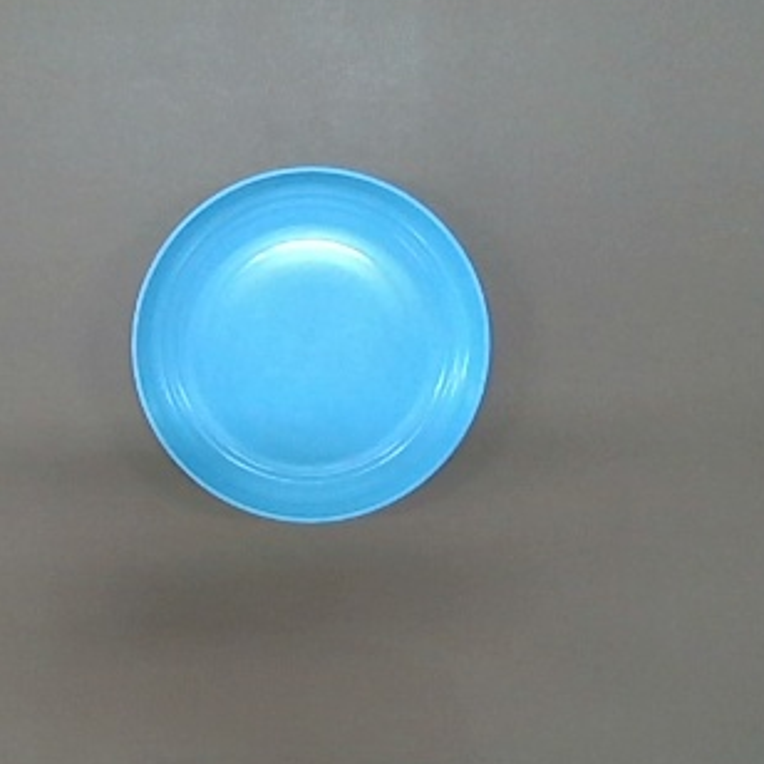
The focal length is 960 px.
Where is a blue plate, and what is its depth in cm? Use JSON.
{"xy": [311, 338], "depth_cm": 55.0}
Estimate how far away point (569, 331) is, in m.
0.55
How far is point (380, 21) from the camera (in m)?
0.51
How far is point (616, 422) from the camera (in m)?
0.56
